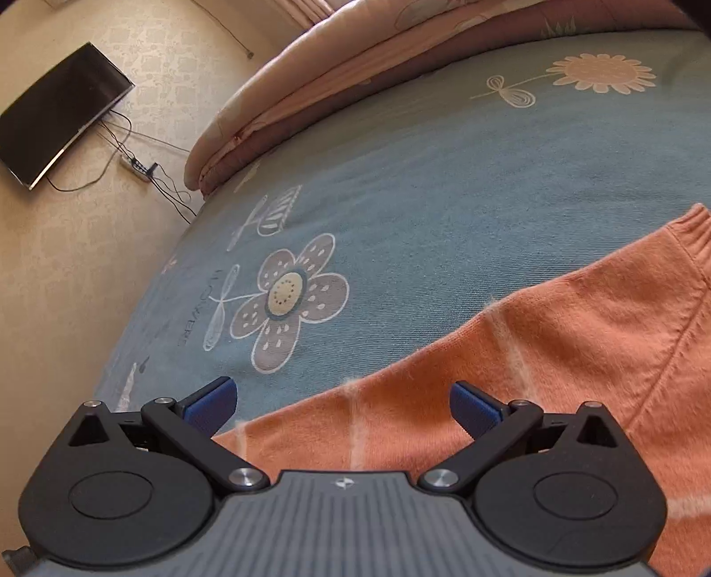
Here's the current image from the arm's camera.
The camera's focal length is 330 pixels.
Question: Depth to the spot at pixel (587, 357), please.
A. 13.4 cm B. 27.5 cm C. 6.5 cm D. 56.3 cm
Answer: A

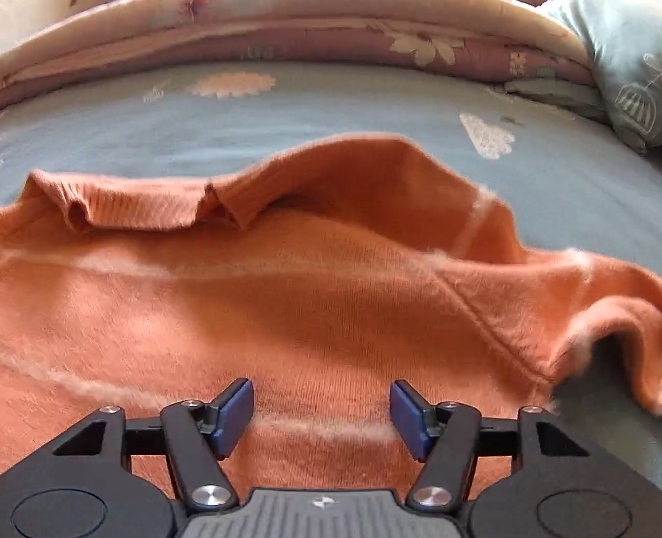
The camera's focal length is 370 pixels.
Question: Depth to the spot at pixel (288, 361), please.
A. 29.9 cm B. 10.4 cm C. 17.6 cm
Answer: C

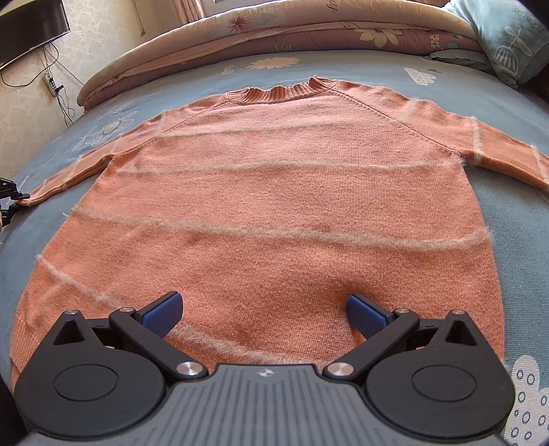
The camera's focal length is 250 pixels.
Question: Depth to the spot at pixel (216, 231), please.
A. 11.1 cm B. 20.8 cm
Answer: B

